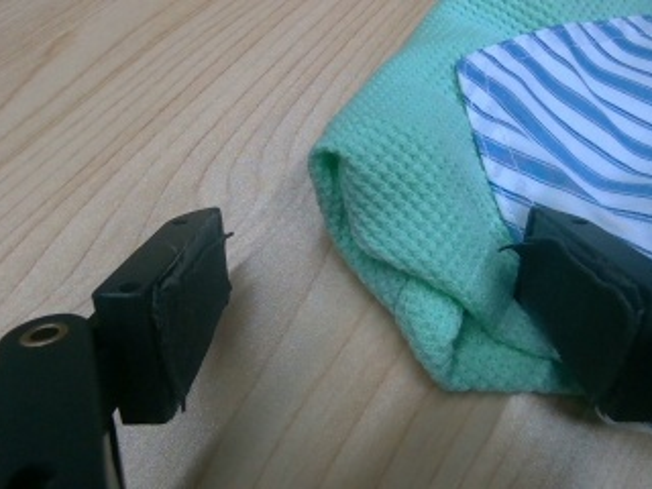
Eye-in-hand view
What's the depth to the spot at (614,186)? 0.099 meters
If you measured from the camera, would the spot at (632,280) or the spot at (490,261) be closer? the spot at (632,280)
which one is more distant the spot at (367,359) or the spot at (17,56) the spot at (17,56)
